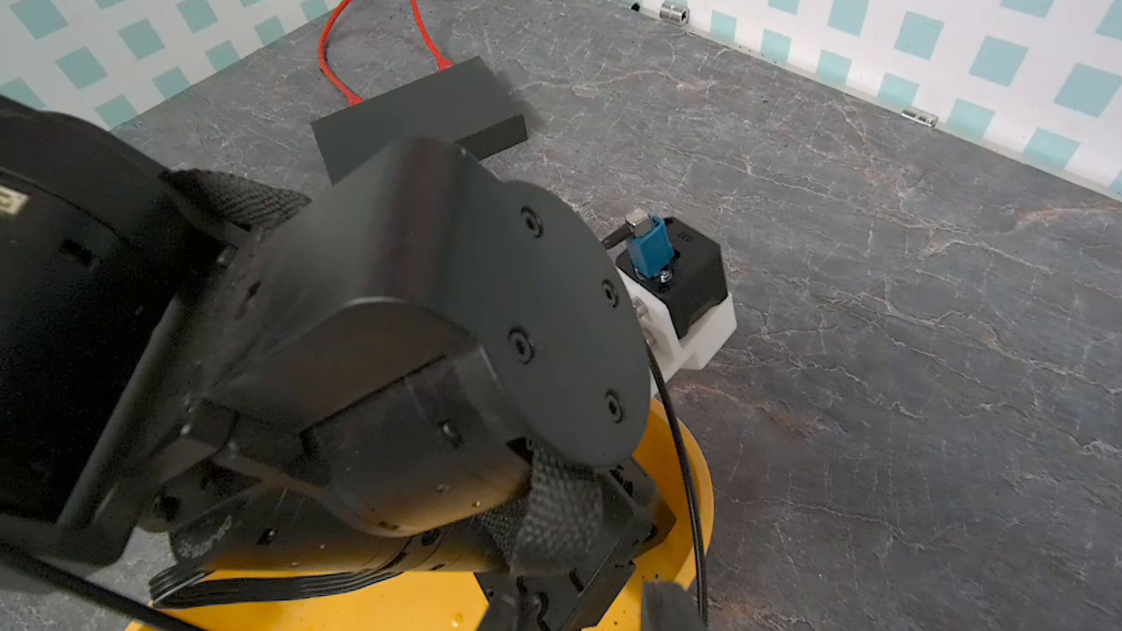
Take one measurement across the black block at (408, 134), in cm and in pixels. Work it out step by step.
True size ≈ 15.9 cm
Endpoints: (327, 167), (510, 95)
Apparent size = √((510 − 327)² + (167 − 95)²) = 197 px
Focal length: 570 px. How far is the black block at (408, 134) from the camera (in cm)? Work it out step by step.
Depth = focal length × true size / apparent size = 570 × 15.9 / 197 = 46.0 cm
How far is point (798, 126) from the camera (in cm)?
47.4
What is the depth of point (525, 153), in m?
0.485
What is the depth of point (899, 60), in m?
0.493
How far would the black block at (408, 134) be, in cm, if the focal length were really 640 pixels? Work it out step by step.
Depth = focal length × true size / apparent size = 640 × 15.9 / 197 = 51.7 cm
